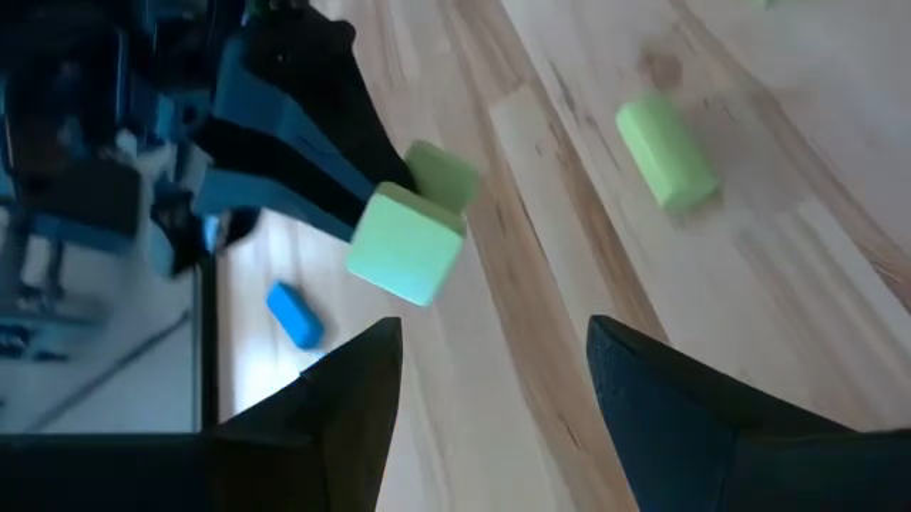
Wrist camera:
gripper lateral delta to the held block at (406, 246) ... Left 0.026 m.
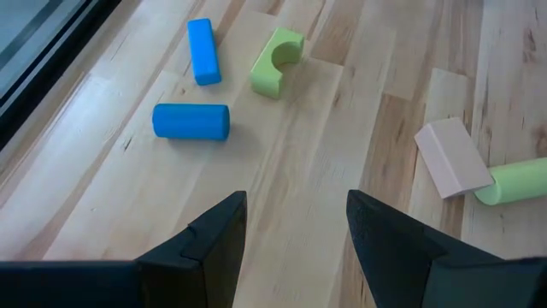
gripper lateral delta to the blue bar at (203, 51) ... Left 0.083 m.
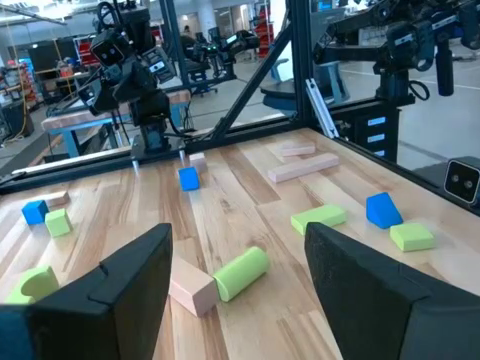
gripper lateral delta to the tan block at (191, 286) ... Left 0.032 m.
